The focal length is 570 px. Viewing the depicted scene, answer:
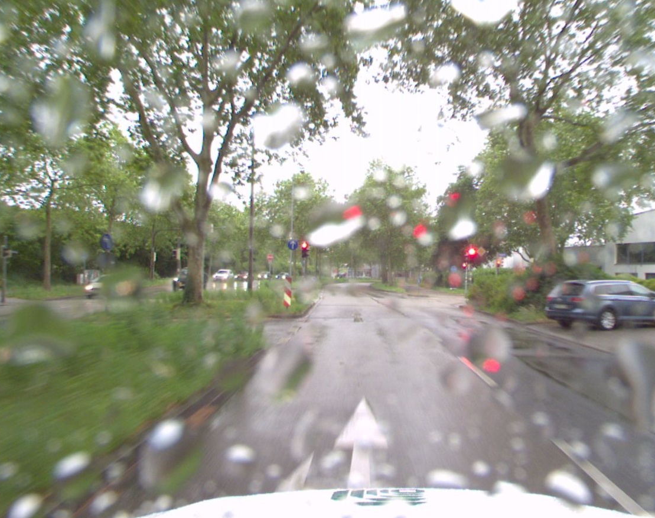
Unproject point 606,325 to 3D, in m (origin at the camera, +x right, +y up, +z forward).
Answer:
(8.18, -1.92, 16.10)

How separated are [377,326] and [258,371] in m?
7.32

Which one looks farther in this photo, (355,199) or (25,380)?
(355,199)

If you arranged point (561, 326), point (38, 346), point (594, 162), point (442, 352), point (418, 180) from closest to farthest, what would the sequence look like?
point (38, 346), point (442, 352), point (561, 326), point (594, 162), point (418, 180)

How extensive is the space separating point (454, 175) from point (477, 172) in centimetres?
956

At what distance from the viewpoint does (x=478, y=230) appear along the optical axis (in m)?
60.3

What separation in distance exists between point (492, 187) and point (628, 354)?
43868mm

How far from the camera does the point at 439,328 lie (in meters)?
16.1

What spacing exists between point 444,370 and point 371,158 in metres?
59.3

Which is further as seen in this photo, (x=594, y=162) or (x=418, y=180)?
(x=418, y=180)

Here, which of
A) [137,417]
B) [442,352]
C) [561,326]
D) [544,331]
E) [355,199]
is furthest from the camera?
[355,199]

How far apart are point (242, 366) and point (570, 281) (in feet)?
38.2

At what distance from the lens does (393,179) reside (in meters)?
64.7

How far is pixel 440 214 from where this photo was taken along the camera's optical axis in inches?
2640

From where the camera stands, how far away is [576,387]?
7.68 metres

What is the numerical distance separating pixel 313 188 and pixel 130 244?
68.2 ft

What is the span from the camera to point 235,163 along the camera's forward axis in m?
25.4

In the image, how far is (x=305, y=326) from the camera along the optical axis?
56.1 feet

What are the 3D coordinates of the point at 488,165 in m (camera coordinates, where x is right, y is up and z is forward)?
(15.50, 8.72, 53.52)

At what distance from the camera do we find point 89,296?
4015 centimetres

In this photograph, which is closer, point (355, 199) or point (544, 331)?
point (544, 331)

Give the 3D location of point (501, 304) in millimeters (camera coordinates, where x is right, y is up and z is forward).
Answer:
(7006, -1805, 22246)

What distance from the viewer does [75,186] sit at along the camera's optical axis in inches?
1549
